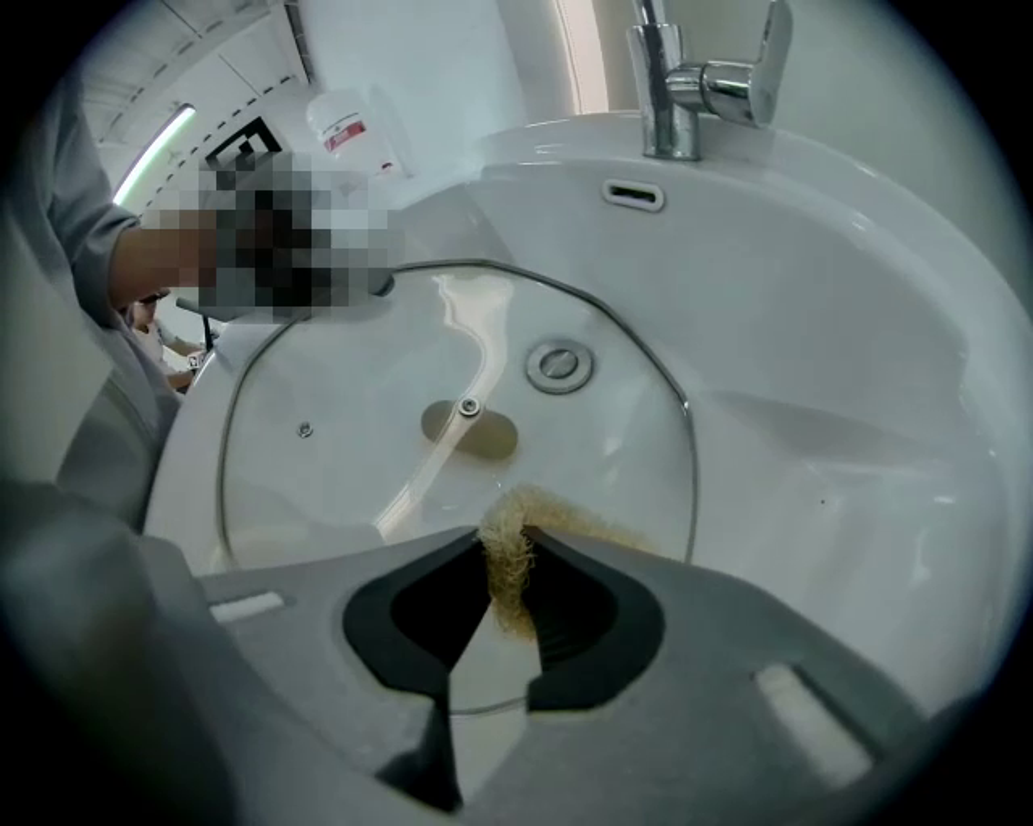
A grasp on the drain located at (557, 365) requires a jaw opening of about 2.4 inches.
